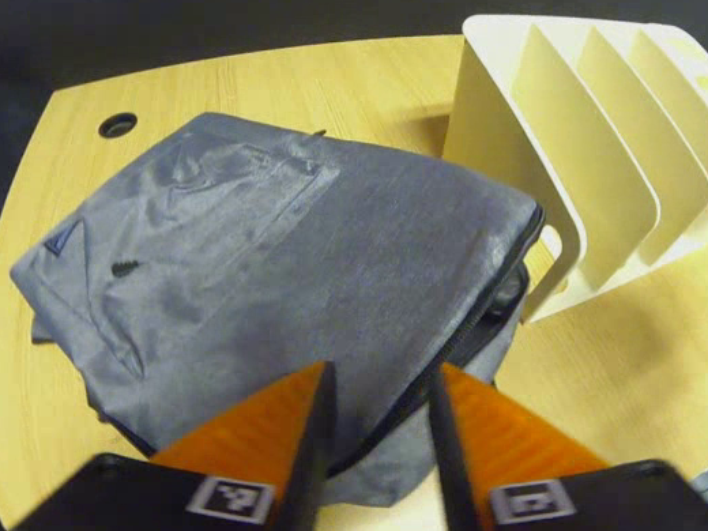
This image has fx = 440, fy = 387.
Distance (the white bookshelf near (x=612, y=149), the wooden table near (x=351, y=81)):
39.5 cm
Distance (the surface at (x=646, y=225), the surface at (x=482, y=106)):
19.1 cm
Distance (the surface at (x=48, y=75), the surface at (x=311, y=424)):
72.7 cm
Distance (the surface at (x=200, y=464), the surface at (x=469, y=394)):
8.0 cm
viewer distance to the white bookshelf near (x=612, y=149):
33.0 cm
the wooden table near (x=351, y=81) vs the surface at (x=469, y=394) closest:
The surface at (x=469, y=394)
